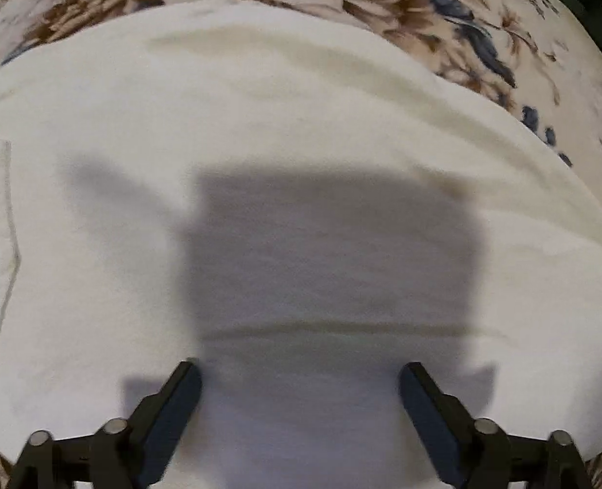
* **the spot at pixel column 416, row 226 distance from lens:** 0.103 m.
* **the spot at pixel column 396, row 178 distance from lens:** 0.104 m.
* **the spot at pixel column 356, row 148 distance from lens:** 0.104 m.
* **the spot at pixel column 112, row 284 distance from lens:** 0.093 m.
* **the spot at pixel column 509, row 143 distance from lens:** 0.111 m.
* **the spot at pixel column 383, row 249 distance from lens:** 0.101 m.
